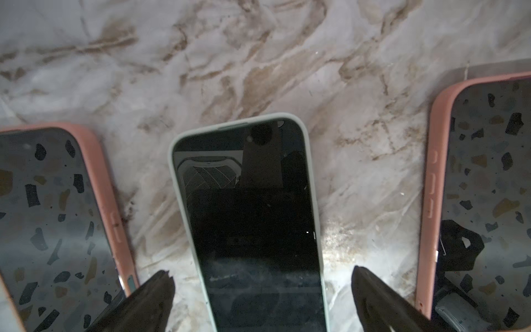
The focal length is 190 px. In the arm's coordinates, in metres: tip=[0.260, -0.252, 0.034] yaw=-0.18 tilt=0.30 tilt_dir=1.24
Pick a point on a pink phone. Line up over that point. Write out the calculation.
Pink phone: at (474, 261)
Spot straight below the gripper: (261, 261)
Error right in the picture ≈ 0.127 m
Error up in the picture ≈ -0.001 m
Picture right, in the arm's axes = (cos(yaw), sin(yaw)) = (cos(-0.18), sin(-0.18)) = (0.984, -0.179)
Picture up, in the arm's axes = (-sin(yaw), cos(yaw)) = (0.179, 0.984)
Move = error right × picture right + error up × picture up = 0.127 × (0.984, -0.179) + (-0.001) × (0.179, 0.984) = (0.125, -0.024) m
Target = tip + move = (0.260, -0.252) + (0.125, -0.024) = (0.385, -0.276) m
Distance to move = √(0.125² + (-0.024)²) = 0.127 m
Lined up before moving (within 0.02 m)? 0.127 ≥ 0.02, so no
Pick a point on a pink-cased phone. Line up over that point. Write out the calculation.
Pink-cased phone: at (443, 104)
Spot straight below the gripper: (261, 261)
Error right in the picture ≈ 0.095 m
Error up in the picture ≈ 0.082 m
Picture right, in the arm's axes = (cos(yaw), sin(yaw)) = (cos(-0.18), sin(-0.18)) = (0.984, -0.179)
Picture up, in the arm's axes = (-sin(yaw), cos(yaw)) = (0.179, 0.984)
Move = error right × picture right + error up × picture up = 0.095 × (0.984, -0.179) + 0.082 × (0.179, 0.984) = (0.108, 0.064) m
Target = tip + move = (0.260, -0.252) + (0.108, 0.064) = (0.368, -0.188) m
Distance to move = √(0.108² + 0.064²) = 0.126 m
Lined up before moving (within 0.02 m)? 0.126 ≥ 0.02, so no
